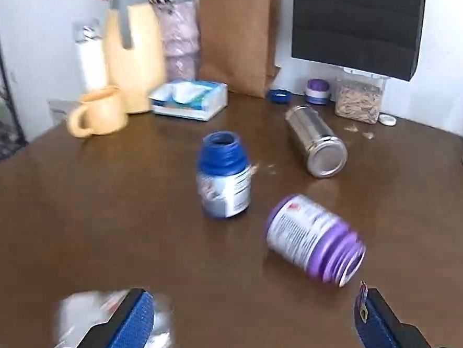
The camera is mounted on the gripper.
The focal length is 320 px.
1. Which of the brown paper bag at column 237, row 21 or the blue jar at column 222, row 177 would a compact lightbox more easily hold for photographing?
The blue jar.
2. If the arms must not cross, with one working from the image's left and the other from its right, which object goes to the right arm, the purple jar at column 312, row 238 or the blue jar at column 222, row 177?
The purple jar.
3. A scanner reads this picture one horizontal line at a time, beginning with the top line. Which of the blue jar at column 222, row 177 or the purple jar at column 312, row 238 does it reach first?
The blue jar.
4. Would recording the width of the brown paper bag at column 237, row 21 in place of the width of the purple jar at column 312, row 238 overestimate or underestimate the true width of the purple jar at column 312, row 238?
Overestimate.
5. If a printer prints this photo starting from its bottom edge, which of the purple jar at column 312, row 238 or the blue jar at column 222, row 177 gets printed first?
The purple jar.
